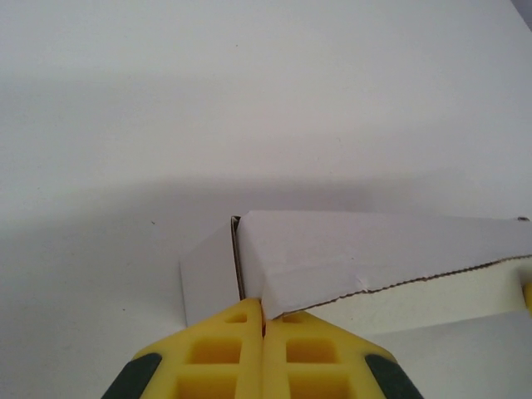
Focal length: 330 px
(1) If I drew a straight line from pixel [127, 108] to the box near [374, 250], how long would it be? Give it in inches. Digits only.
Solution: 6.4
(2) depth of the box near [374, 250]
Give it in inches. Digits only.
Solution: 4.4
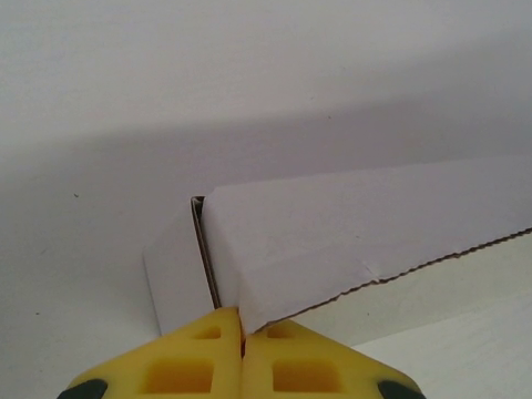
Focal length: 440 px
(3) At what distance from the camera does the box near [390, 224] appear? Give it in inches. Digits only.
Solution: 4.2
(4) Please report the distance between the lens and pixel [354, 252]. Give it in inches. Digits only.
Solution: 3.8
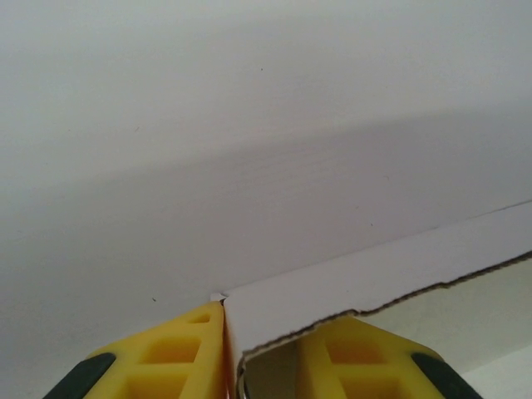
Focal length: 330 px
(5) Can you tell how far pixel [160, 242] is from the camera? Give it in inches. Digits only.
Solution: 7.2
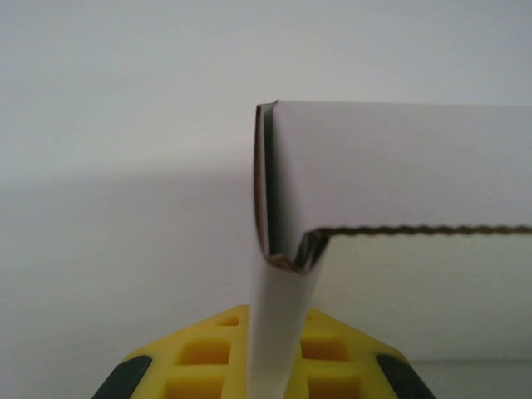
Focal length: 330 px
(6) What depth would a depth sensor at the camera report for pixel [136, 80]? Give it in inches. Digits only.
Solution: 8.5
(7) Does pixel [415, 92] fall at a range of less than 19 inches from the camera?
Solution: yes
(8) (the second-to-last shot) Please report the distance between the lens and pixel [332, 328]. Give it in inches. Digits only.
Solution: 3.0
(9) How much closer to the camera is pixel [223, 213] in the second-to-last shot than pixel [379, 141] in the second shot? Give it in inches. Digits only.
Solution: 2.1
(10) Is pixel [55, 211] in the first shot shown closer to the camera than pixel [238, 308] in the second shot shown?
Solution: no
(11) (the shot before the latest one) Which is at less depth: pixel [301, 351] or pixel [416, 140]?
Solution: pixel [301, 351]
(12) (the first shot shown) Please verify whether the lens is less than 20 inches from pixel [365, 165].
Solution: yes
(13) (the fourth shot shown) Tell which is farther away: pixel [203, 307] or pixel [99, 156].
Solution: pixel [99, 156]
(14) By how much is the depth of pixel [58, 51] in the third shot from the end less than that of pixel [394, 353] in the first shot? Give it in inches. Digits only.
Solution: 1.1
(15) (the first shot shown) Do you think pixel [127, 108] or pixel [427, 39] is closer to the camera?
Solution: pixel [127, 108]
